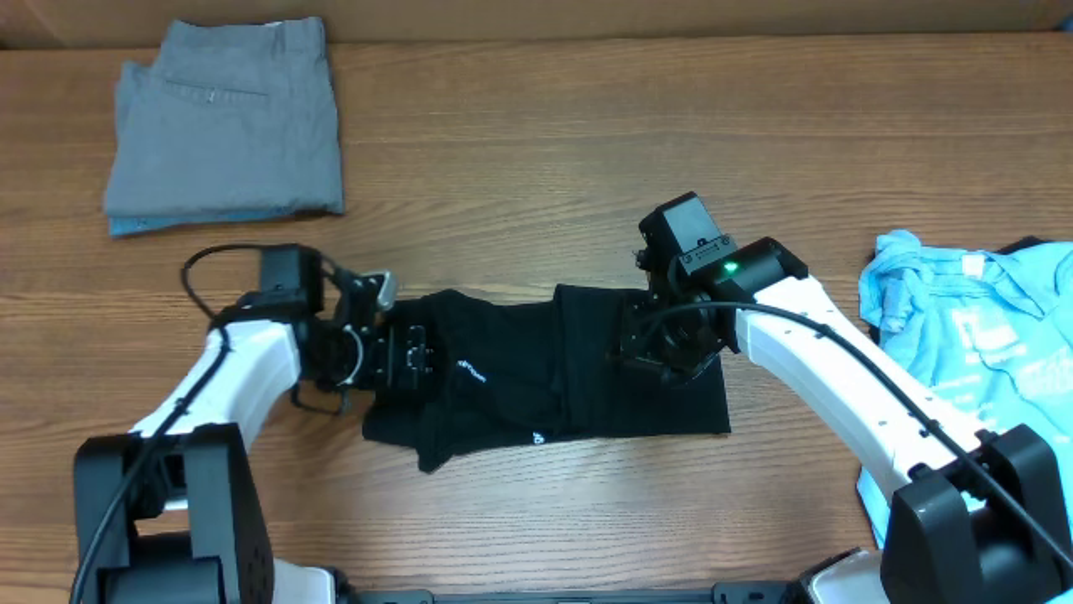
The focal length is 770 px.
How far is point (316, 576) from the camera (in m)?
0.656
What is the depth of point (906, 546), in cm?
44.1
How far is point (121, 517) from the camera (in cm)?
43.9
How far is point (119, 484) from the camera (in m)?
0.441
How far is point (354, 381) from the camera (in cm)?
79.8
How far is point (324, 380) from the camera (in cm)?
76.6
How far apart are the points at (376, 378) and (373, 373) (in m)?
0.007
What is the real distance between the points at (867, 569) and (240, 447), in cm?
45.1
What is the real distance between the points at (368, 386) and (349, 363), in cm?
3.7
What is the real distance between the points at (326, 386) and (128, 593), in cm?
39.8
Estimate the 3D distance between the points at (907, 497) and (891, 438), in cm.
4.3
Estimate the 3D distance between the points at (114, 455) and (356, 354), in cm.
34.5
